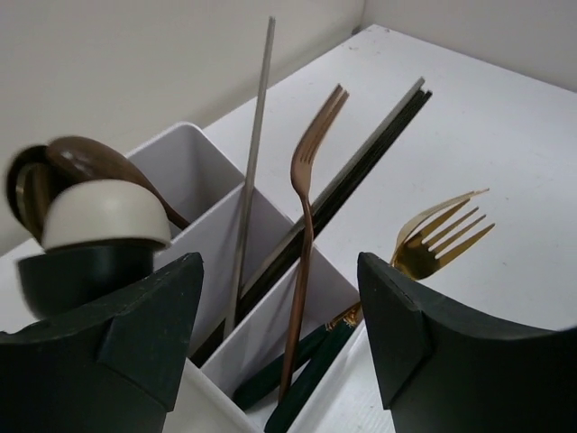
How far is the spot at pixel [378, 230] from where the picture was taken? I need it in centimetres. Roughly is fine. 33
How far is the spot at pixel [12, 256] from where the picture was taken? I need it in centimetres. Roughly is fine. 30
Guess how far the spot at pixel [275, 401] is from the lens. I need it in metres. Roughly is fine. 0.24
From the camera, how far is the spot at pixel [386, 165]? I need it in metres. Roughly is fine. 0.39
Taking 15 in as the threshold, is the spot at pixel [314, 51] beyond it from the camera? yep
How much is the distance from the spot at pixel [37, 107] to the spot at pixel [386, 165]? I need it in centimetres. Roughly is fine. 33
